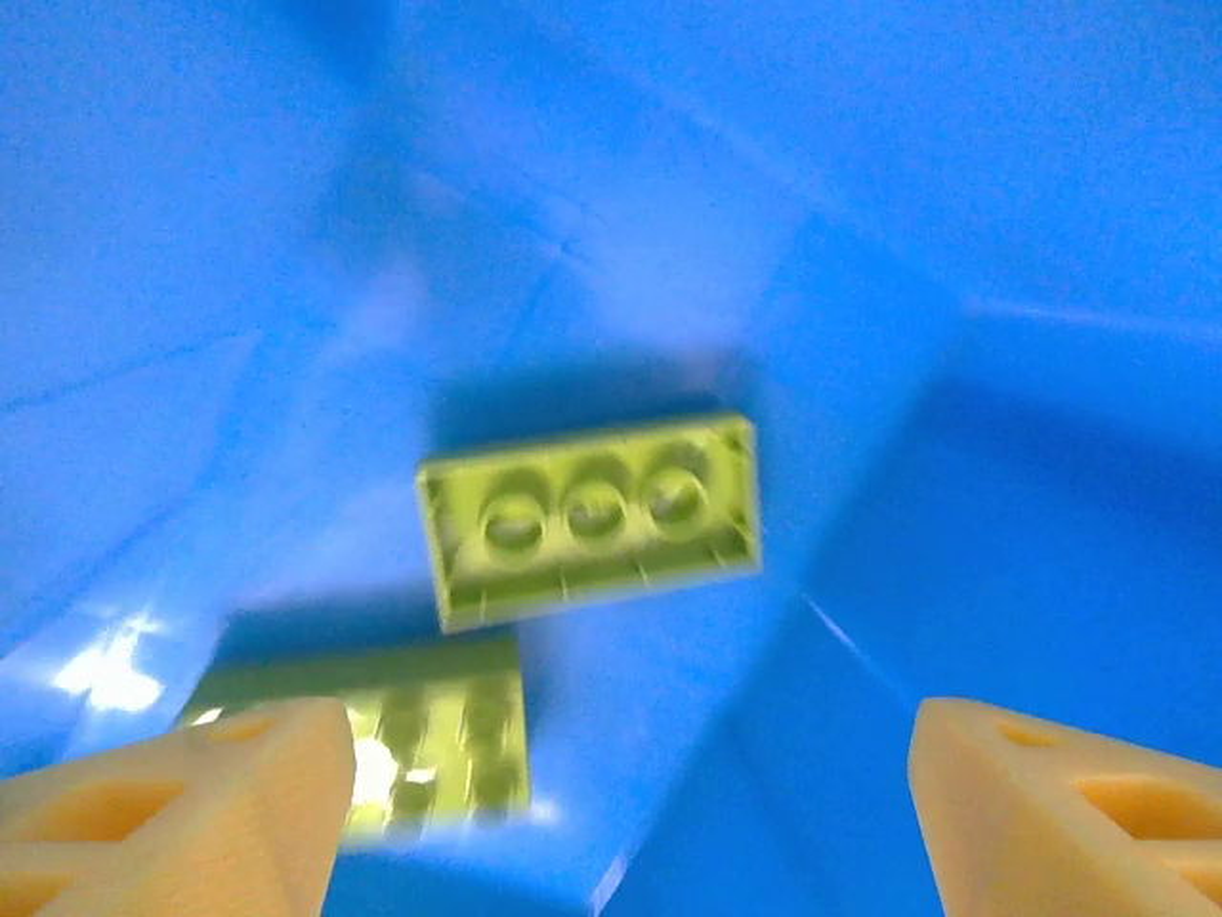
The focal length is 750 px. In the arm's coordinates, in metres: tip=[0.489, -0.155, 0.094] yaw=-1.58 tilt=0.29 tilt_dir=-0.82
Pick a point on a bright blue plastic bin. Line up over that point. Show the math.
Bright blue plastic bin: pixel (325, 243)
Going straight down, the gripper lands at: (568, 563)
Error right in the picture ≈ -0.042 m
Error up in the picture ≈ 0.062 m
Picture right, in the arm's axes = (cos(yaw), sin(yaw)) = (cos(-1.58), sin(-1.58)) = (-0.009, -1.000)
Picture up, in the arm's axes = (-sin(yaw), cos(yaw)) = (1.000, -0.009)
Move = error right × picture right + error up × picture up = -0.042 × (-0.009, -1.000) + 0.062 × (1.000, -0.009) = (0.062, 0.041) m
New position = tip + move = (0.489, -0.155) + (0.062, 0.041) = (0.551, -0.114) m
Length of the move = √(0.062² + 0.041²) = 0.074 m
Already lined up (within 0.02 m)? 0.074 ≥ 0.02, so no
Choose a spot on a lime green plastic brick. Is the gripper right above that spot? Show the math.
Lime green plastic brick: pixel (541, 526)
Going straight down, the gripper lands at: (568, 563)
Error right in the picture ≈ -0.005 m
Error up in the picture ≈ 0.008 m
Picture right, in the arm's axes = (cos(yaw), sin(yaw)) = (cos(-1.58), sin(-1.58)) = (-0.009, -1.000)
Picture up, in the arm's axes = (-sin(yaw), cos(yaw)) = (1.000, -0.009)
Move = error right × picture right + error up × picture up = -0.005 × (-0.009, -1.000) + 0.008 × (1.000, -0.009) = (0.008, 0.005) m
New position = tip + move = (0.489, -0.155) + (0.008, 0.005) = (0.497, -0.150) m
Length of the move = √(0.008² + 0.005²) = 0.009 m
Lined up (within 0.02 m)? 0.009 < 0.02, so yes
